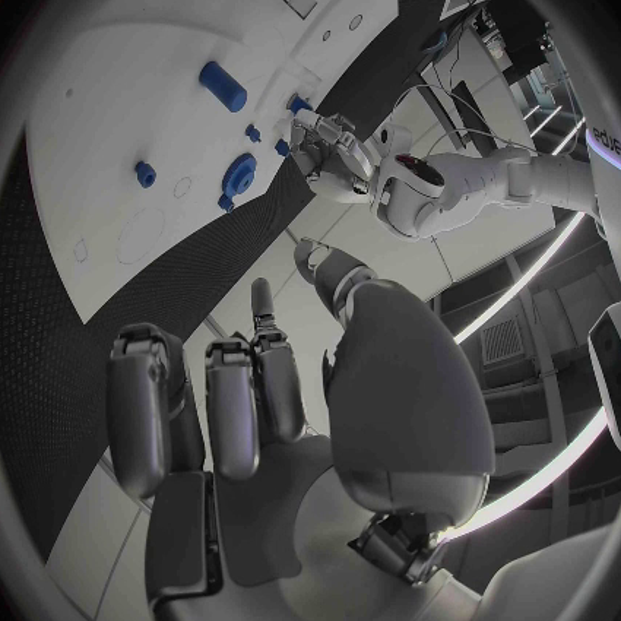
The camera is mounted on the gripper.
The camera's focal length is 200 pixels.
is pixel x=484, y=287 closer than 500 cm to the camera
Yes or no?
yes

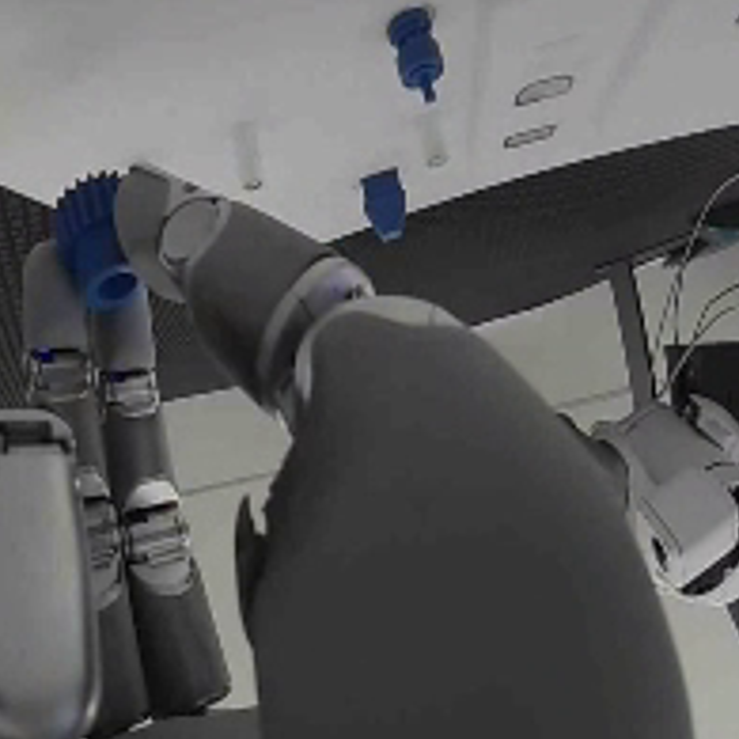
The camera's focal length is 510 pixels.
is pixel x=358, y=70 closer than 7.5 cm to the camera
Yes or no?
no

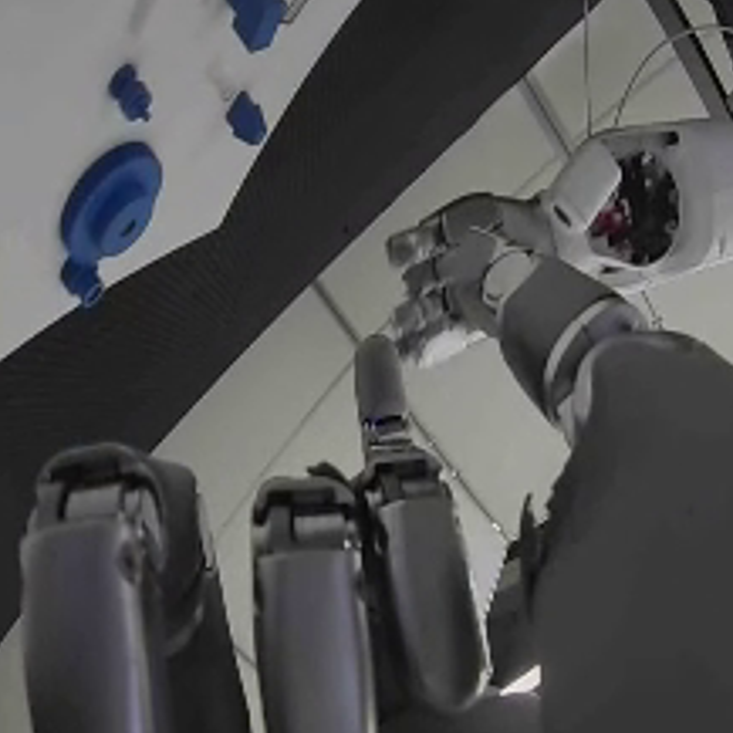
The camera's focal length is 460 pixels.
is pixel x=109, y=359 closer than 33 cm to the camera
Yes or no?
no

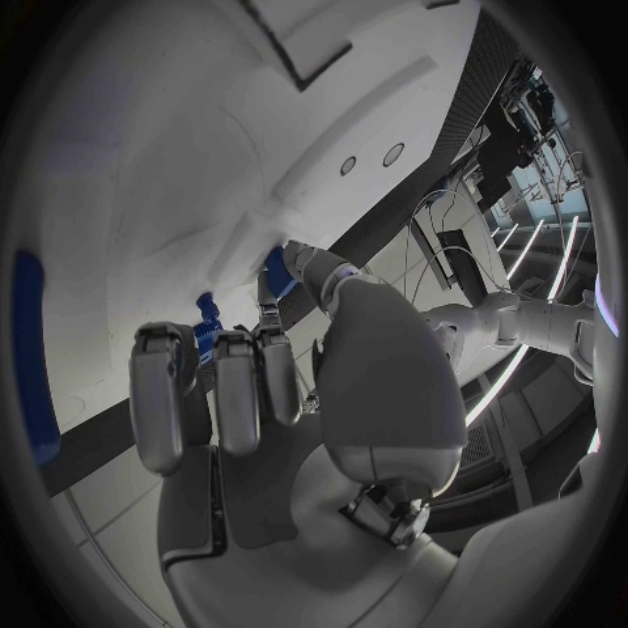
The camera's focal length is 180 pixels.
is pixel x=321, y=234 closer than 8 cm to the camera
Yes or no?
no

